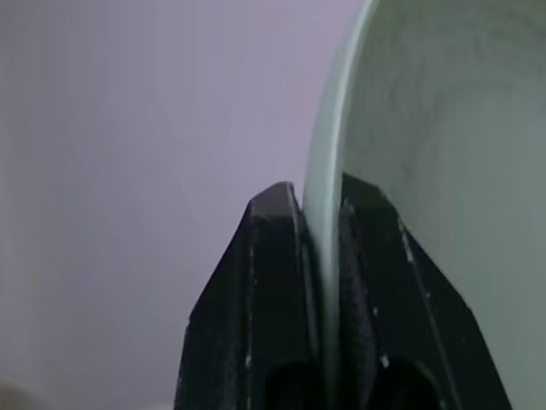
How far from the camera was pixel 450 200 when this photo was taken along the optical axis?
12.8 centimetres

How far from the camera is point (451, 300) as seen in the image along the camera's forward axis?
6.7 cm

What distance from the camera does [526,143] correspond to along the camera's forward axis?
0.15 m

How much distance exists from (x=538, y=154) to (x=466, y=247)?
46 millimetres

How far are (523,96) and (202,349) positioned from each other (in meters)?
0.13

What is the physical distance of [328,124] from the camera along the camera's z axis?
0.269 ft

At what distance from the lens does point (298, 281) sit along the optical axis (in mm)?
66

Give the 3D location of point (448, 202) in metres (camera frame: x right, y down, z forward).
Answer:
(0.041, -0.001, 0.128)

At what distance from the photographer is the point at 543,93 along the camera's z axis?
16.0 cm

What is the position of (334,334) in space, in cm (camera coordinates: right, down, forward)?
(0.8, 1.6, 7.0)

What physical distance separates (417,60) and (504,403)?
8.5 centimetres

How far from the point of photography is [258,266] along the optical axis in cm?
6.7

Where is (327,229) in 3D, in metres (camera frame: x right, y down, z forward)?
(0.007, 0.003, 0.075)

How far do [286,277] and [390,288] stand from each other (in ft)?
0.04

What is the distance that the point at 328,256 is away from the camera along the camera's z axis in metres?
0.07

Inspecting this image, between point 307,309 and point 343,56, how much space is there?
0.04 metres

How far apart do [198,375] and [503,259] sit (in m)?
0.10

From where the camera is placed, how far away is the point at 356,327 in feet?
0.22
